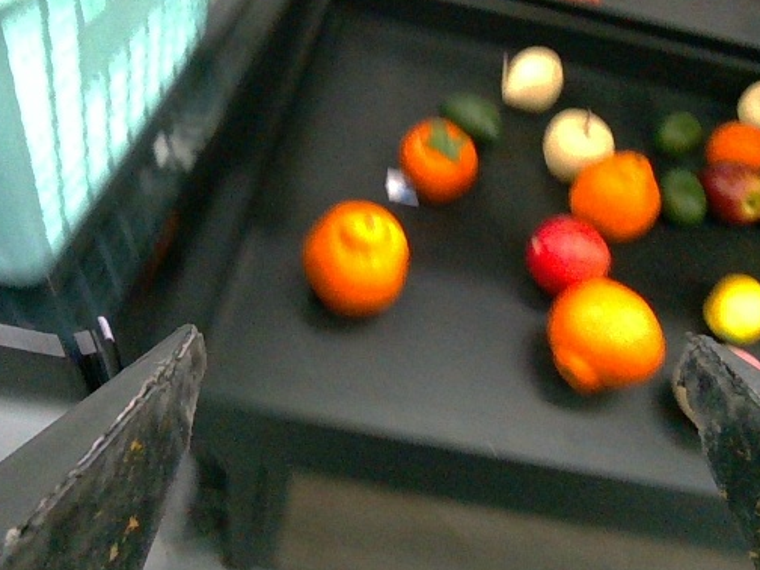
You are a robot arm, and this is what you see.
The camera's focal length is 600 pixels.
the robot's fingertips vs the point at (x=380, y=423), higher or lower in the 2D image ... Higher
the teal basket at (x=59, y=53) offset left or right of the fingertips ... Left 16.3 centimetres
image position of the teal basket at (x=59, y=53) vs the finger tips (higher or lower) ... Higher
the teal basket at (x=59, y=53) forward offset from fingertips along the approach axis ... 20.6 centimetres
